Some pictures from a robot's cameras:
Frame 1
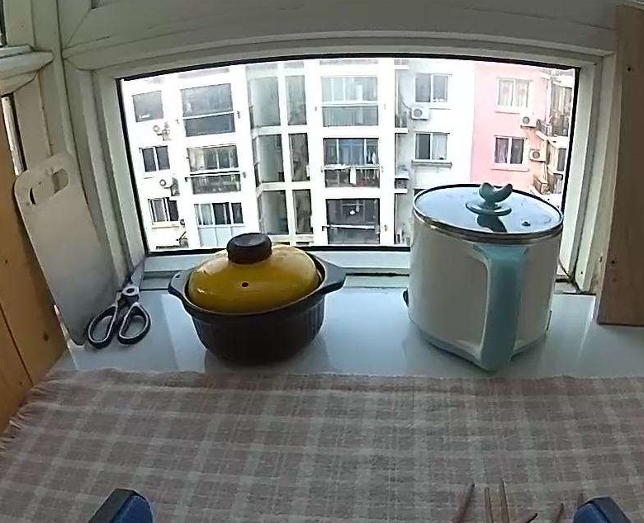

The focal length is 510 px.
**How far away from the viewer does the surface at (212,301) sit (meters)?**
Maybe 0.519 metres.

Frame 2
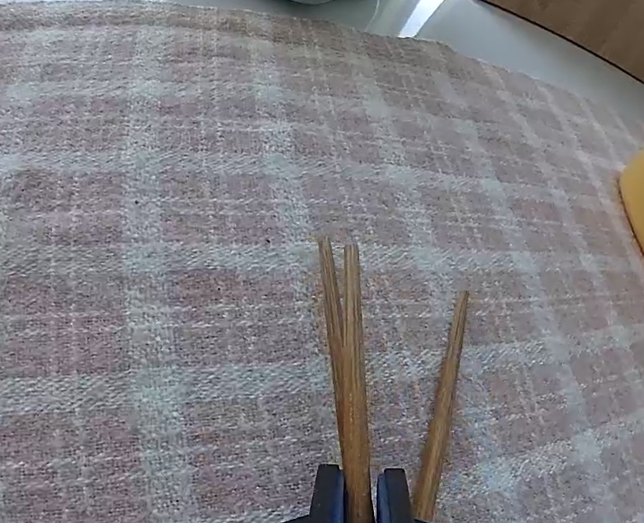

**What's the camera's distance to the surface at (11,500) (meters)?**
It's 0.093 metres away.

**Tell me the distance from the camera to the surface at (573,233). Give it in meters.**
0.227 metres or so.

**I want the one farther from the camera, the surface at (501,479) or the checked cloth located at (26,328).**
The surface at (501,479) is more distant.

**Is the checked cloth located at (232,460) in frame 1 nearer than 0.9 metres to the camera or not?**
yes

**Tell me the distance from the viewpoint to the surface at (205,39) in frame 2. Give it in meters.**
It's roughly 0.206 metres from the lens.

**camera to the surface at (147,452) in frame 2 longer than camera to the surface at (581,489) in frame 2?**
no

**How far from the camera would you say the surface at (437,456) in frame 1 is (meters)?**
0.405 metres or so.

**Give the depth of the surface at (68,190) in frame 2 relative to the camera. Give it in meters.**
0.143 metres, roughly.

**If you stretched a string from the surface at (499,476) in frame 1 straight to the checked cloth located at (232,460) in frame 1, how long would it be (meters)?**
My estimate is 0.233 metres.

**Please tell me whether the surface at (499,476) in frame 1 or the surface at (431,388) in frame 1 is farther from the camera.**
Probably the surface at (431,388) in frame 1.

